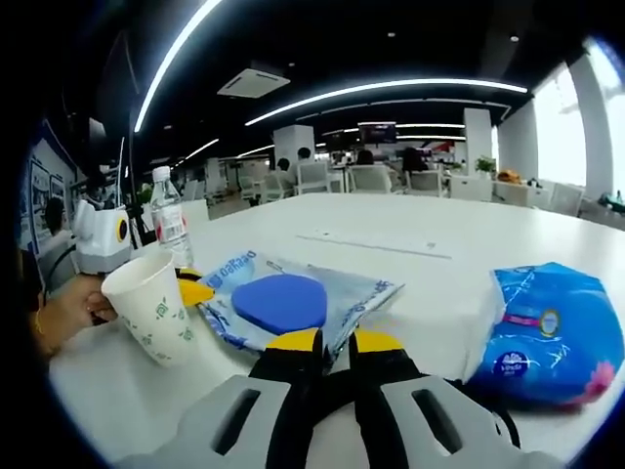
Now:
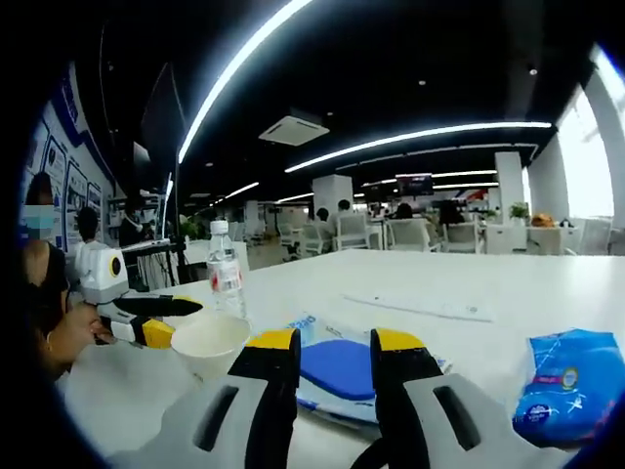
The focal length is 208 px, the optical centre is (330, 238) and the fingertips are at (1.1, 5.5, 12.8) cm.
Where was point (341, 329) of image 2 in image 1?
[283, 264]
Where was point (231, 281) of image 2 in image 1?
[175, 227]
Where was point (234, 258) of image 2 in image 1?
[177, 203]
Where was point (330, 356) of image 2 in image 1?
[268, 291]
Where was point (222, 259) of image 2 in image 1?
[164, 205]
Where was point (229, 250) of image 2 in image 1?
[170, 195]
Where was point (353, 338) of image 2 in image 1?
[295, 272]
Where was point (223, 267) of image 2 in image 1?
[165, 213]
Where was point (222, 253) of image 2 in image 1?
[163, 199]
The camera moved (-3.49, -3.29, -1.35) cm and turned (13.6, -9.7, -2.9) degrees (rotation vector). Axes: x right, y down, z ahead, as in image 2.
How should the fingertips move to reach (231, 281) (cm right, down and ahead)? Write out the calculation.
Same point in image 1: (175, 227)
Lens distortion: too large to triangulate
Estimated depth ≈ 31.7 cm
Right of the camera ≈ -16.6 cm
Down from the camera ≈ 7.4 cm
Offset = (right, down, depth) − fingertips = (-16.6, 7.4, 31.7) − (1.1, 5.5, 12.8) = (-17.7, 1.9, 18.9) cm
Is that point where the fingertips would close? no
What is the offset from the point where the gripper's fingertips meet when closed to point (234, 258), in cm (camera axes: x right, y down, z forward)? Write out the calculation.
Same point in image 1: (177, 203)
Lens distortion: too large to triangulate
Estimated depth ≈ 32.7 cm
Right of the camera ≈ -16.3 cm
Down from the camera ≈ 3.5 cm
Offset = (right, down, depth) − fingertips = (-16.3, 3.5, 32.7) − (1.1, 5.5, 12.8) = (-17.4, -2.0, 19.9) cm
Is that point where the fingertips would close? no
